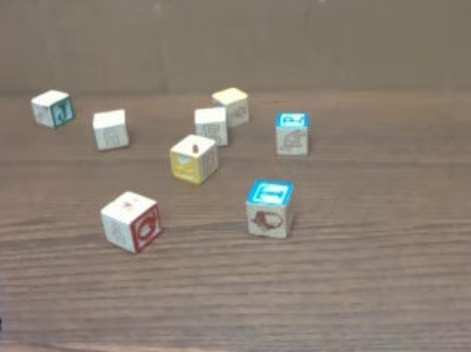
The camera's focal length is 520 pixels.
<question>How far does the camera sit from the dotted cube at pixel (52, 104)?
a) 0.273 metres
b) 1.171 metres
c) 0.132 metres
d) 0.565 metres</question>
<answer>d</answer>
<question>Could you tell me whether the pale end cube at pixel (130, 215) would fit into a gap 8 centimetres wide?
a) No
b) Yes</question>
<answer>b</answer>
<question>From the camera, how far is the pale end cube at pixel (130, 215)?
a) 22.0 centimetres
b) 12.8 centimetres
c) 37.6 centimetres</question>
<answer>c</answer>
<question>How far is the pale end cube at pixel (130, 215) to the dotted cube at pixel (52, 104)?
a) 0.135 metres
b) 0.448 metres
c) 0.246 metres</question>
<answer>c</answer>
